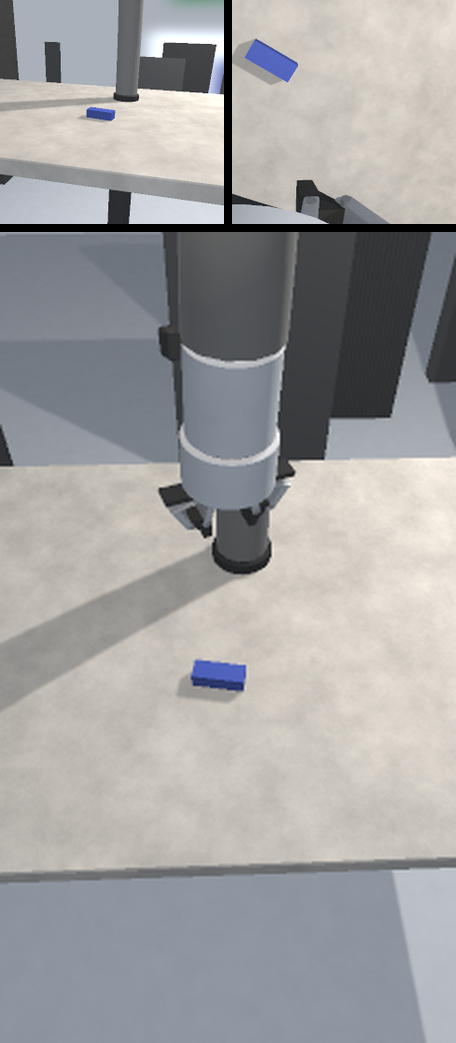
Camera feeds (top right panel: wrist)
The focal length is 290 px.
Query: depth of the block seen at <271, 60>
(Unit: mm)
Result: 361 mm
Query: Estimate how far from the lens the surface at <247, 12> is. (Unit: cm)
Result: 35.1 cm
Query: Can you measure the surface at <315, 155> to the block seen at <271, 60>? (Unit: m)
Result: 0.168 m
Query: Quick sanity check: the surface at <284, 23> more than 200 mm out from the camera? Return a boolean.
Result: true
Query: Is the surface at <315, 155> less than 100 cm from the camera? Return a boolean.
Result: true
